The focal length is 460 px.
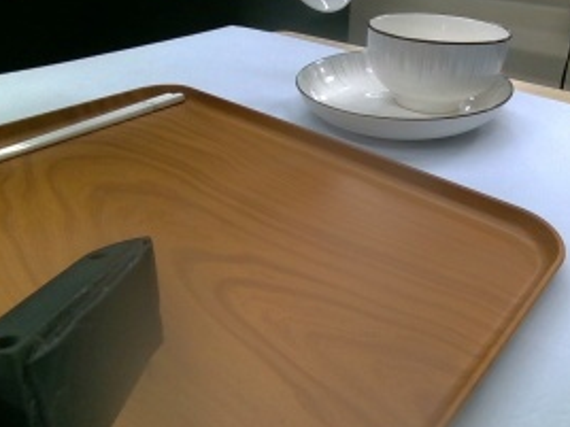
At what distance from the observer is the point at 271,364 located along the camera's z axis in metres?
0.184

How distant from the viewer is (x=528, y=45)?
1.410 m

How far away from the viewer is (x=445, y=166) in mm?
316

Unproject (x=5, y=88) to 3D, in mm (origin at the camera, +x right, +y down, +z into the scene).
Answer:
(-270, -122, 483)

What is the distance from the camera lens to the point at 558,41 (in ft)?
4.418

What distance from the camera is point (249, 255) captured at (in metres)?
0.241

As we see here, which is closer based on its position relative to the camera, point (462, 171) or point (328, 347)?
point (328, 347)

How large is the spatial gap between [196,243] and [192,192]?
2.08 inches

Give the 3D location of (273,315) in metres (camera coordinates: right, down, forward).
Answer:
(-0.005, 0.045, 0.205)

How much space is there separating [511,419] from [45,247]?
9.39 inches

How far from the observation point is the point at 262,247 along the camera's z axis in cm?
24.5

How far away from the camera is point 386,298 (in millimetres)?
209

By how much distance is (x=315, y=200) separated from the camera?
28.0cm

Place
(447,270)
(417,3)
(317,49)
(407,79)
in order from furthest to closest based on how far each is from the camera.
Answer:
(417,3), (317,49), (407,79), (447,270)

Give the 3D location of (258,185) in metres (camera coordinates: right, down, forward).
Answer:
(-0.016, -0.017, 0.298)

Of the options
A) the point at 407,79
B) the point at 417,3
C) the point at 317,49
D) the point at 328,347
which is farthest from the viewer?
the point at 417,3

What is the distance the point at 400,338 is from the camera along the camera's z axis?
18.9 centimetres

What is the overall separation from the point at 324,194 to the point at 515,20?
1.462 m

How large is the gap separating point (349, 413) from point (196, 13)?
1.009m

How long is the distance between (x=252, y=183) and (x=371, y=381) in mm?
161

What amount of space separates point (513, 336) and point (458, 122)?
0.580ft

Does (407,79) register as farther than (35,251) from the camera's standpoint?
Yes

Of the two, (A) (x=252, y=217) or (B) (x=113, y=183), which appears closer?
(A) (x=252, y=217)
